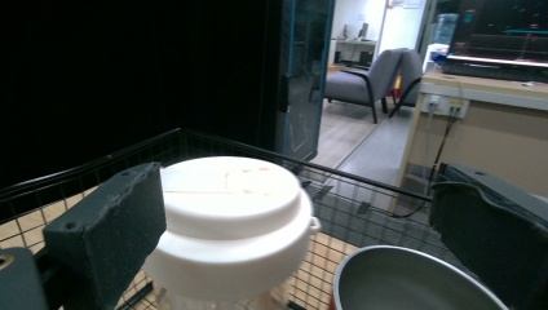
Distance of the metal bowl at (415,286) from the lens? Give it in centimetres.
Its depth is about 16.9 centimetres.
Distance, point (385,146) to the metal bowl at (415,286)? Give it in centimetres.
246.8 centimetres or so.
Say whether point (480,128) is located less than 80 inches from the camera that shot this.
Yes
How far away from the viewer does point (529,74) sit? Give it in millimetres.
That's 1324 millimetres.
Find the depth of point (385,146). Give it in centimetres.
245.9 centimetres from the camera.
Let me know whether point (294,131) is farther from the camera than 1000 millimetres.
Yes
